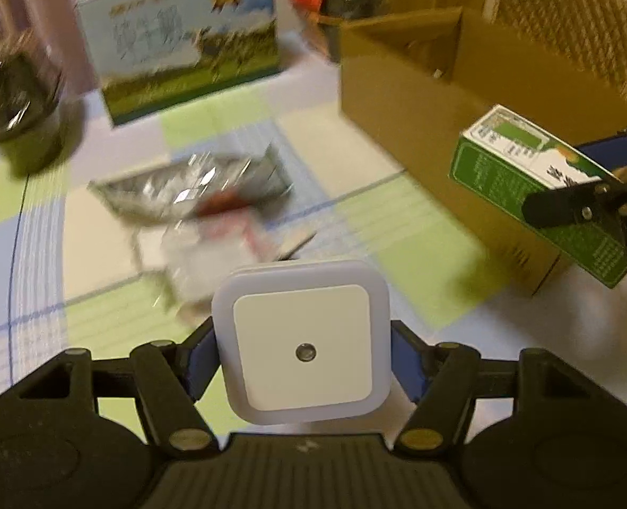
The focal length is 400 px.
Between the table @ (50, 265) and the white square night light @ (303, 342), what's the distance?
roughly 36.1 cm

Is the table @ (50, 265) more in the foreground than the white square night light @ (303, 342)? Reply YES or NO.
NO

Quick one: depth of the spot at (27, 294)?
roughly 34.0 cm

